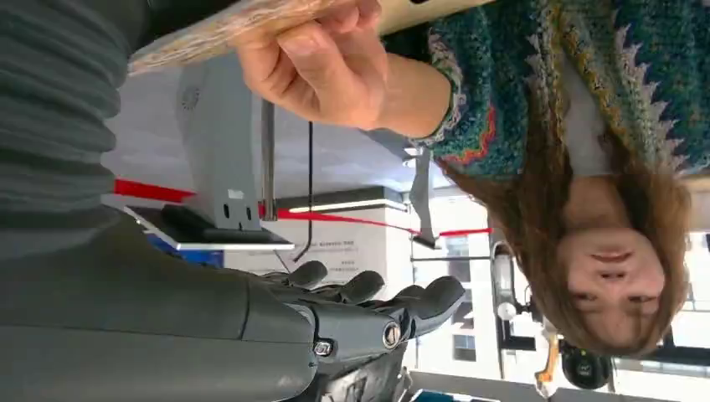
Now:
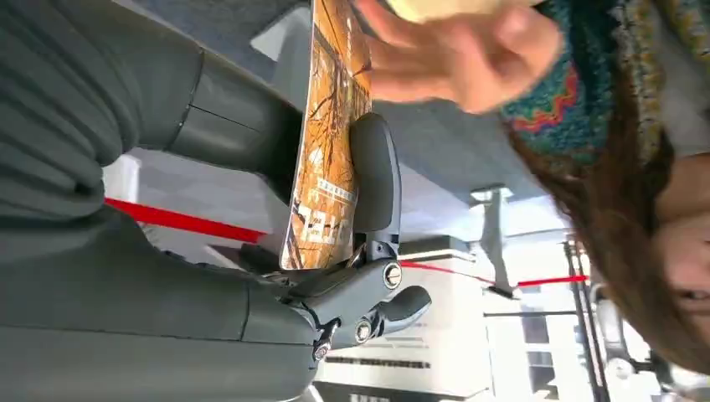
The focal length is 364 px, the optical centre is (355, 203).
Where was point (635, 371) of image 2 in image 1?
[518, 312]
